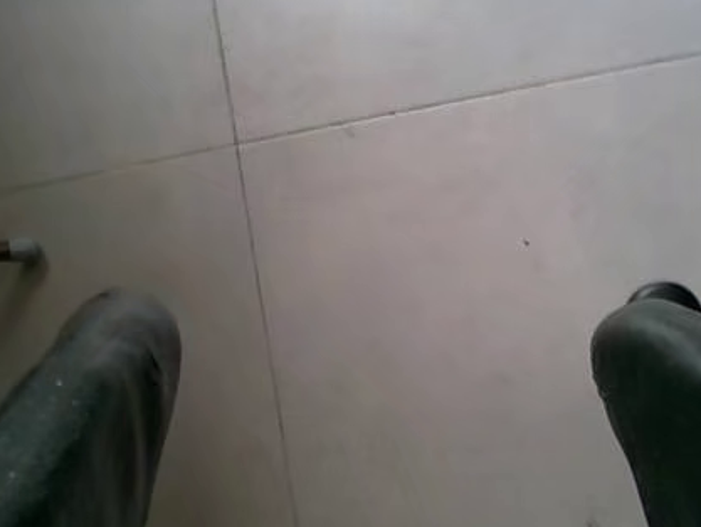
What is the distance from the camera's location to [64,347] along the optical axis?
0.262ft

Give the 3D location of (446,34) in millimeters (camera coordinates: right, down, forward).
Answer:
(92, -218, 667)

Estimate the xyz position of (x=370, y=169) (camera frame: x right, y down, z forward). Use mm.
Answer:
(20, -93, 688)

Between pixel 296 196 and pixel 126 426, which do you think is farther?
pixel 296 196

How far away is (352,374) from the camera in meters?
0.70

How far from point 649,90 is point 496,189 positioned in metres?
0.16

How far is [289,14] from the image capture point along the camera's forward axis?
69.7cm

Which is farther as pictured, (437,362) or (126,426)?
(437,362)

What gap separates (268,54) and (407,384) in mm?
363

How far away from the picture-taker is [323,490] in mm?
714

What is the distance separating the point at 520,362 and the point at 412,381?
10.8cm

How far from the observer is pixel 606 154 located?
0.64 metres

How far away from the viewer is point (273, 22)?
701 millimetres

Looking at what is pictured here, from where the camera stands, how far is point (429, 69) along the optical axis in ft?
2.21

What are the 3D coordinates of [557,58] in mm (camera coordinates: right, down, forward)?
(193, -191, 649)

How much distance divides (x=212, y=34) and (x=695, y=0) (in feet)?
1.51

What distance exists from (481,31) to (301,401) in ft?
1.34

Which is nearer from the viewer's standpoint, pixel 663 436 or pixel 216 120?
pixel 663 436

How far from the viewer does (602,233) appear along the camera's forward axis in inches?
25.45

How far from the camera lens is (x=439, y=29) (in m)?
0.67

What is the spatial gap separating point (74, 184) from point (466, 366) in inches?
18.73
